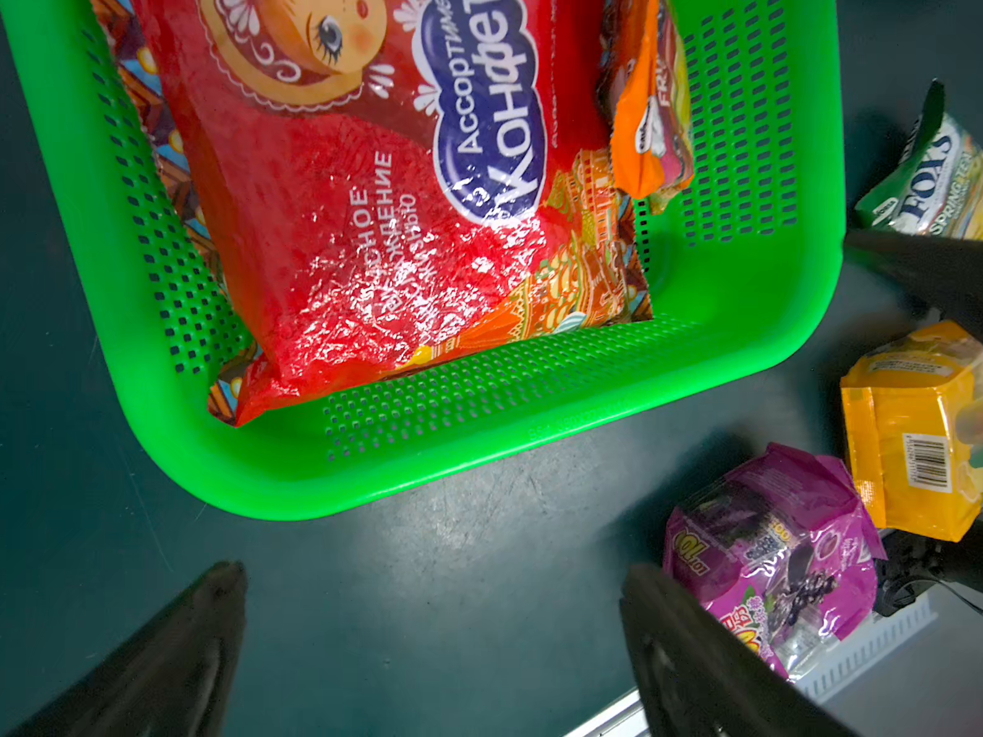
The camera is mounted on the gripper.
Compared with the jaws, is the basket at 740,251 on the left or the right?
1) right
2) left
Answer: 1)
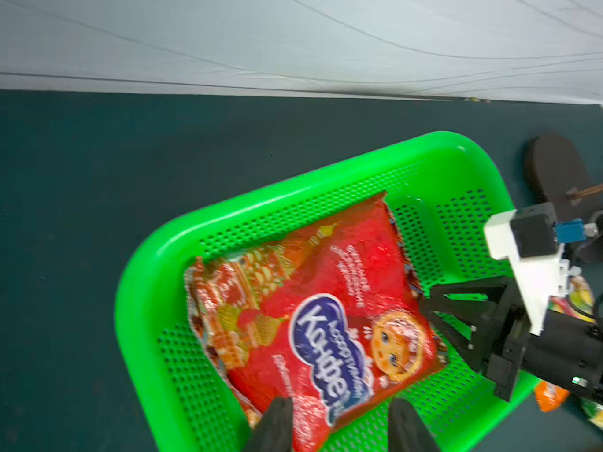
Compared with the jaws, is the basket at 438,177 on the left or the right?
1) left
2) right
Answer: 2)
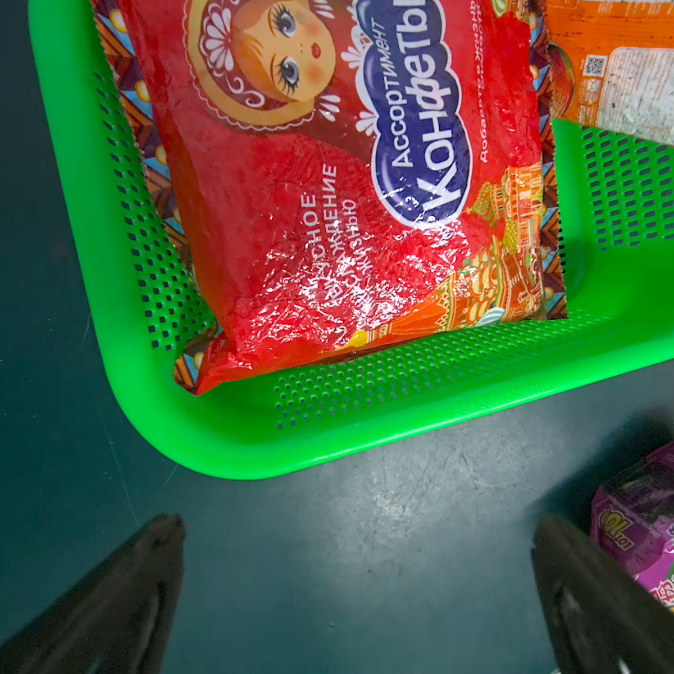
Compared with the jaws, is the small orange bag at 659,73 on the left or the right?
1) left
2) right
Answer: 2)
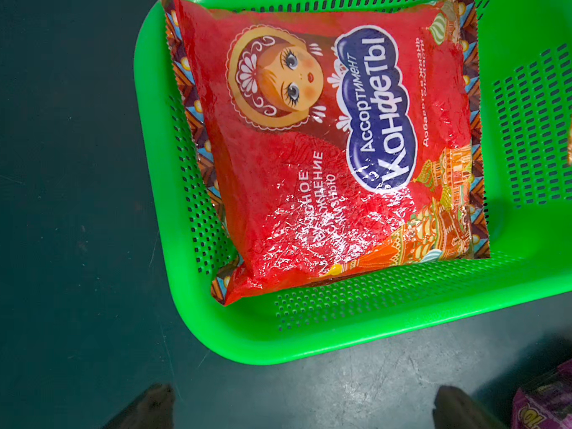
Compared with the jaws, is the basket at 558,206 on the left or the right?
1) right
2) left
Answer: 1)
